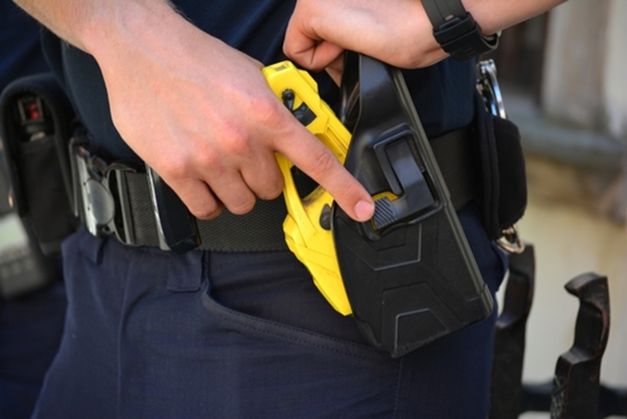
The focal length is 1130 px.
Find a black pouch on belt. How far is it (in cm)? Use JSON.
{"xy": [500, 171], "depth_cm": 76.1}
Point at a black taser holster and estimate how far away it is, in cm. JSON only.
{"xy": [404, 227], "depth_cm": 65.3}
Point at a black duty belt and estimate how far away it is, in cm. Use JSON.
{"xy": [228, 232], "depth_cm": 69.6}
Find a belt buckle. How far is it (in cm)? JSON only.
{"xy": [101, 193], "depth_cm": 74.9}
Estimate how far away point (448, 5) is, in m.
0.63
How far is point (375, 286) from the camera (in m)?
0.66
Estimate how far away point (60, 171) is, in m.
0.86
